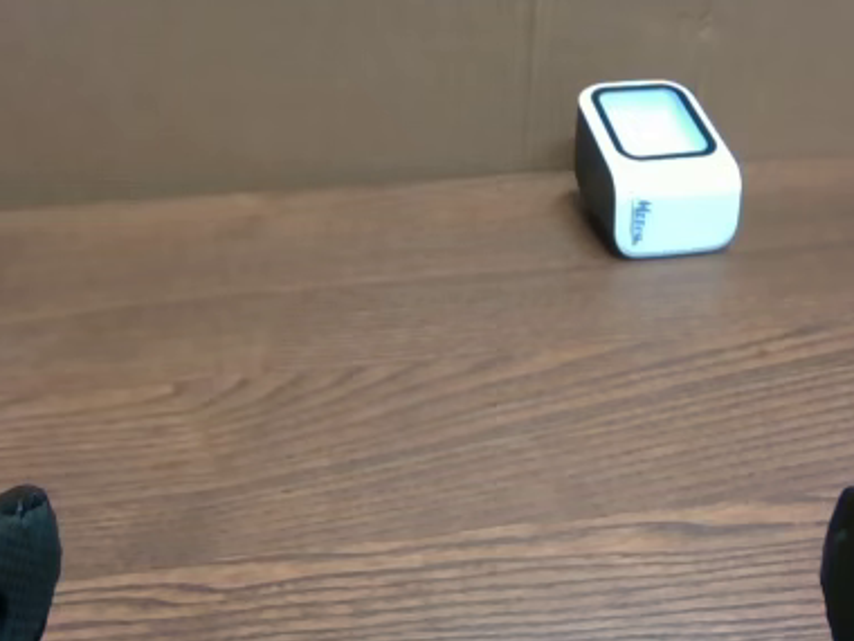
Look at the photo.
Looking at the image, is the white barcode scanner situated on the gripper's left or right?
Easy: right.

How far from the camera would you say the white barcode scanner is? Report lengths in cm.
The depth is 48.0 centimetres.

